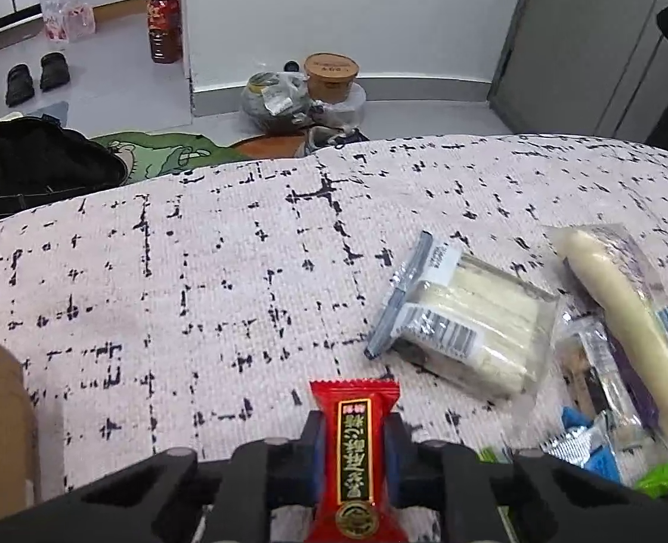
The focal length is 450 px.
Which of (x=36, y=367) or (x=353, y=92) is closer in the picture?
(x=36, y=367)

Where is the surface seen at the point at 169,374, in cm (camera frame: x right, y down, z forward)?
(-7.1, 4.3, 17.8)

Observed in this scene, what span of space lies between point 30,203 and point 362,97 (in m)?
0.83

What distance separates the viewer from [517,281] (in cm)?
18.6

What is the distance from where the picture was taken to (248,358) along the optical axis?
0.18 metres

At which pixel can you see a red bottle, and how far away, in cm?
[163,20], 123.3 cm

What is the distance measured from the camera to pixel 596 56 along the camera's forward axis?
0.88 metres

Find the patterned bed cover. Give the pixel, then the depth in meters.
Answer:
[218,277], 0.209 meters

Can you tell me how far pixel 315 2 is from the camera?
3.376ft

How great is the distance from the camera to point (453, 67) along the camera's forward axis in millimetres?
1254

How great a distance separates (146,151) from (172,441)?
103.4 centimetres

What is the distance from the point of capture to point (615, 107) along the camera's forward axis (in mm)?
862

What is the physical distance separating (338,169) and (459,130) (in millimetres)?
1094

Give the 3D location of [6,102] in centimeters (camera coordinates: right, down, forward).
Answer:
(-118.0, -64.5, 119.4)

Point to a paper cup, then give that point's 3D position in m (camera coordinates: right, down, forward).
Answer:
(331, 75), at (-0.009, -0.483, 1.018)

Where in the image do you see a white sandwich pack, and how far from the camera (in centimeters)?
[465, 319], 16.9 centimeters

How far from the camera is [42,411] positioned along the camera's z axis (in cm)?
16.0

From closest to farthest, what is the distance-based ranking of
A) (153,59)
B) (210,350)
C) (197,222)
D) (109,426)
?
(109,426)
(210,350)
(197,222)
(153,59)

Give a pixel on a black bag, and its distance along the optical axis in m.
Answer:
(26, 170), 0.700 m

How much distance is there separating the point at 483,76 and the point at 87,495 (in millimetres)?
1499

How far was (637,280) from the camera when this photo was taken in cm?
17.2

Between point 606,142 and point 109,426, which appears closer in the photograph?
point 109,426

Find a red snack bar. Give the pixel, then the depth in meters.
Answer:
[354,456], 0.126 meters
